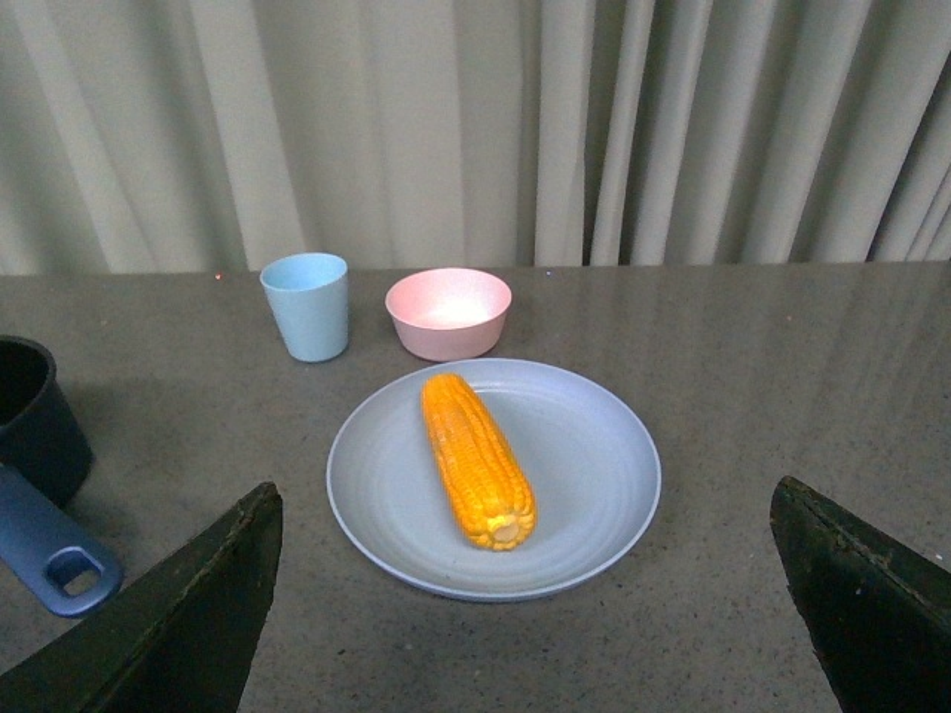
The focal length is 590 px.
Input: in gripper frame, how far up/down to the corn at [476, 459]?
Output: It's 168 mm down.
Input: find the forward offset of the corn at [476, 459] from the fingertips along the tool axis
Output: Around 215 mm to go.
